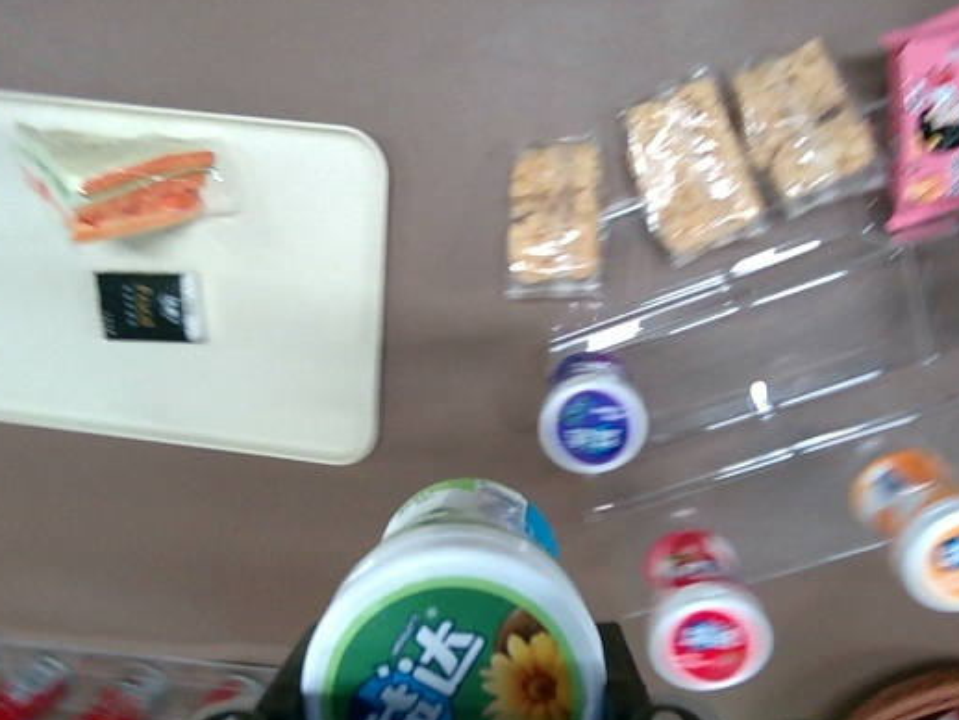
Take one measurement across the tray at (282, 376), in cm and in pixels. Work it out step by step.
Physical span ≈ 27.0 cm
Opposite edges: (127, 436), (162, 110)
Span in the image = sqrt((162 - 127)^2 + (436 - 110)^2) = 328 px
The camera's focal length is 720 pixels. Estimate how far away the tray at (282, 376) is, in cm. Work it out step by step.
Distance from the camera = focal length * physical span / span in the image = 720 * 27.0 / 328 = 59.3 cm
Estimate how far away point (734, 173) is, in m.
0.467
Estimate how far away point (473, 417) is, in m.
0.582
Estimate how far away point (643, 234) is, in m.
0.526
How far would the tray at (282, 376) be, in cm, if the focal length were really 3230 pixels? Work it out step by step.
Distance from the camera = focal length * physical span / span in the image = 3230 * 27.0 / 328 = 265.9 cm
